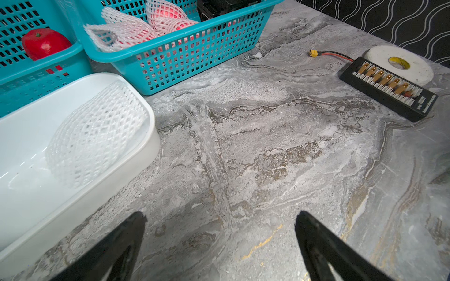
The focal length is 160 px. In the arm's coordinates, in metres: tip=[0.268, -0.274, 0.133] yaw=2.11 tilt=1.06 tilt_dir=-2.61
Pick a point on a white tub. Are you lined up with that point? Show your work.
White tub: at (43, 209)
Where the gripper would land if lowered vertically: (220, 233)
Offset right in the image ≈ -0.233 m
Offset up in the image ≈ 0.026 m
Image right, in the arm's axes = (cos(yaw), sin(yaw)) = (cos(2.11), sin(2.11)) = (-0.513, 0.858)
Image up, in the arm's axes = (-sin(yaw), cos(yaw)) = (-0.858, -0.513)
Move = offset right × image right + offset up × image up = -0.233 × (-0.513, 0.858) + 0.026 × (-0.858, -0.513) = (0.097, -0.213) m
Goal = tip + move = (0.268, -0.274) + (0.097, -0.213) = (0.365, -0.487) m
Length of the move = √(0.097² + (-0.213)²) = 0.234 m
Lined up (within 0.02 m)? 0.234 ≥ 0.02, so no
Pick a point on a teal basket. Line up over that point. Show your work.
Teal basket: at (163, 61)
Where the gripper would land if lowered vertically: (220, 233)
Offset right in the image ≈ -0.092 m
Offset up in the image ≈ 0.219 m
Image right, in the arm's axes = (cos(yaw), sin(yaw)) = (cos(2.11), sin(2.11)) = (-0.513, 0.858)
Image up, in the arm's axes = (-sin(yaw), cos(yaw)) = (-0.858, -0.513)
Move = offset right × image right + offset up × image up = -0.092 × (-0.513, 0.858) + 0.219 × (-0.858, -0.513) = (-0.141, -0.191) m
Goal = tip + move = (0.268, -0.274) + (-0.141, -0.191) = (0.127, -0.465) m
Length of the move = √((-0.141)² + (-0.191)²) = 0.237 m
Already lined up (within 0.02 m)? 0.237 ≥ 0.02, so no
